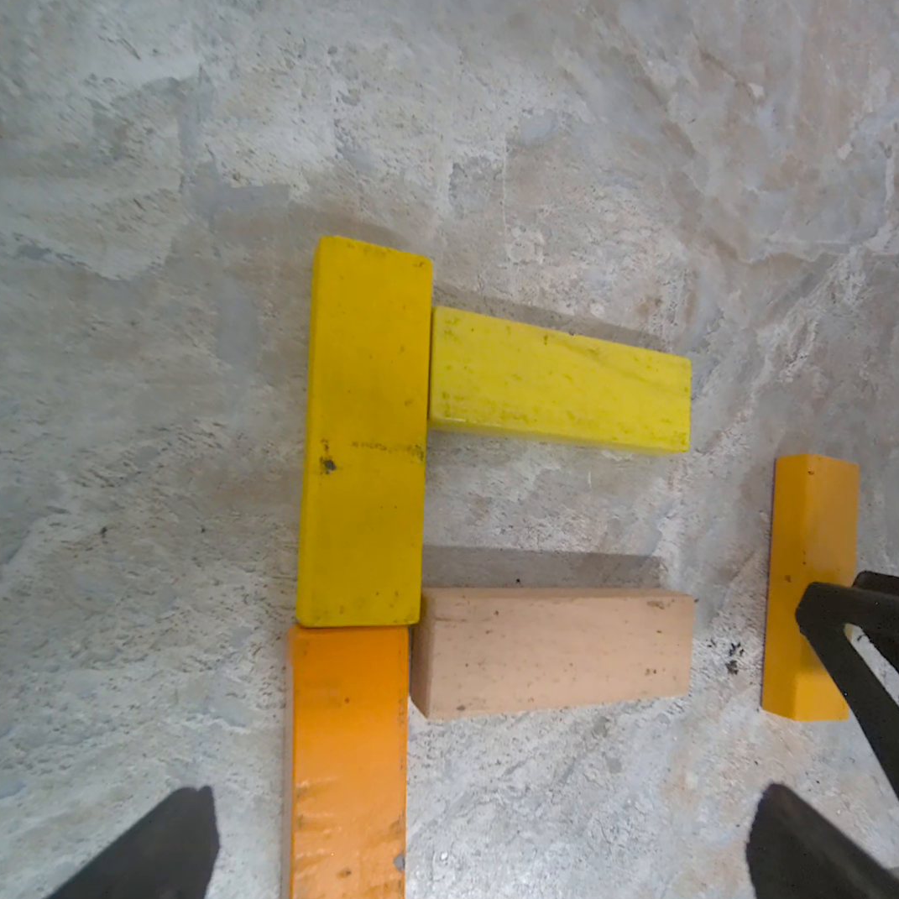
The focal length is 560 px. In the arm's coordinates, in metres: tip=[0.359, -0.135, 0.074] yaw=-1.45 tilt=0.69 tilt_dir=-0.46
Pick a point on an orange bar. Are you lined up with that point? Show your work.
Orange bar: pixel (350, 665)
Going straight down, the gripper lands at: (398, 720)
Offset right in the picture ≈ -0.011 m
Offset up in the picture ≈ 0.013 m
Picture right, in the arm's axes = (cos(yaw), sin(yaw)) = (cos(-1.45), sin(-1.45)) = (0.121, -0.993)
Picture up, in the arm's axes = (-sin(yaw), cos(yaw)) = (0.993, 0.121)
Move = offset right · picture right + offset up · picture up = -0.011 · (0.121, -0.993) + 0.013 · (0.993, 0.121) = (0.012, 0.012) m
Goal = tip + move = (0.359, -0.135) + (0.012, 0.012) = (0.371, -0.123) m
Length of the move = √(0.012² + 0.012²) = 0.017 m
Lined up (within 0.02 m)? 0.017 < 0.02, so yes
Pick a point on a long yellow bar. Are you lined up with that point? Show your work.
Long yellow bar: pixel (815, 483)
Going straight down, the gripper lands at: (398, 720)
Offset right in the picture ≈ 0.149 m
Offset up in the picture ≈ 0.060 m
Picture right, in the arm's axes = (cos(yaw), sin(yaw)) = (cos(-1.45), sin(-1.45)) = (0.121, -0.993)
Picture up, in the arm's axes = (-sin(yaw), cos(yaw)) = (0.993, 0.121)
Move = offset right · picture right + offset up · picture up = 0.149 · (0.121, -0.993) + 0.060 · (0.993, 0.121) = (0.078, -0.141) m
Goal = tip + move = (0.359, -0.135) + (0.078, -0.141) = (0.437, -0.276) m
Length of the move = √(0.078² + (-0.141)²) = 0.161 m
Lined up (within 0.02 m)? 0.161 ≥ 0.02, so no
